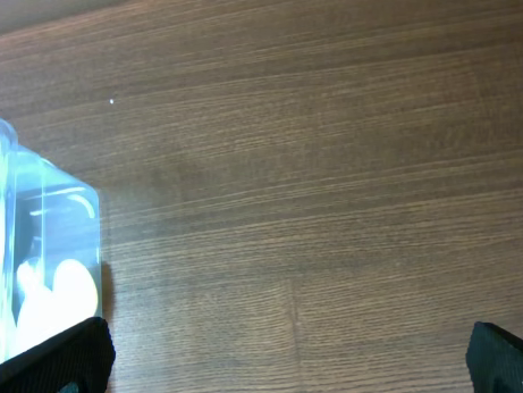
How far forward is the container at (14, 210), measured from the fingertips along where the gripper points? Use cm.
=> about 17.4 centimeters
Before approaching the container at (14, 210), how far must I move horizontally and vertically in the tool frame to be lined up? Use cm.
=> left: 20.9 centimeters; down: 4.8 centimeters
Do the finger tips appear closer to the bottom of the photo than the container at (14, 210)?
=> yes
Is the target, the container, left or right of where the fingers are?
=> left
